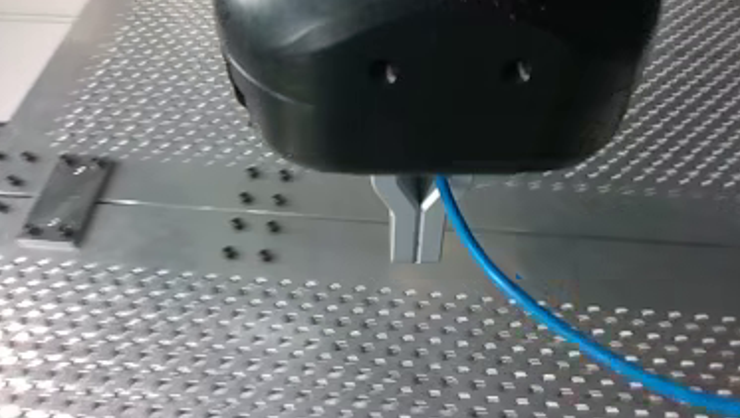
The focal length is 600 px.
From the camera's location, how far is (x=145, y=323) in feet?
1.502

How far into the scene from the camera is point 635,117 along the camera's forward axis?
1.955 ft

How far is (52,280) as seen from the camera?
48.2 cm

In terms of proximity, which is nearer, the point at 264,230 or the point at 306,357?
the point at 306,357

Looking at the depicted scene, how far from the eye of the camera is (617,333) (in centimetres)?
44.8

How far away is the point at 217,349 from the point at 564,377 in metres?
0.252

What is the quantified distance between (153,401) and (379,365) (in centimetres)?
16.0

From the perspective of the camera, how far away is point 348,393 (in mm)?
420

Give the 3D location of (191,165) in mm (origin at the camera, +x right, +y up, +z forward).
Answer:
(-166, 40, 561)

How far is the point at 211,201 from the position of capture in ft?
1.748

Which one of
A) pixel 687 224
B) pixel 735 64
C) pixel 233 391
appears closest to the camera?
pixel 233 391

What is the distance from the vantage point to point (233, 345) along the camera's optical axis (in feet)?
1.458

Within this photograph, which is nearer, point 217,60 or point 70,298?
point 70,298

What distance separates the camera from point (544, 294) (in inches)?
18.48

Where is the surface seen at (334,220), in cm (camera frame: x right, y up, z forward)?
(-3.1, -1.0, 51.7)

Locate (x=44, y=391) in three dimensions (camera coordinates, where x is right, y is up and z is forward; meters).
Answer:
(-0.229, -0.129, 0.425)

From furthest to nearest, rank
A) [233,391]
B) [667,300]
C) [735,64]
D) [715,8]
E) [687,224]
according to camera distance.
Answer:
1. [715,8]
2. [735,64]
3. [687,224]
4. [667,300]
5. [233,391]

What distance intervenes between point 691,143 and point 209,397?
482mm

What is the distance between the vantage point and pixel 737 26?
68.8cm

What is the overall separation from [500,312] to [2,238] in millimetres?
416

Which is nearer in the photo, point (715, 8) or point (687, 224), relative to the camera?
point (687, 224)

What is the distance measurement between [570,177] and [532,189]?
39mm

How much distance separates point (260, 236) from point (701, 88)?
0.469m
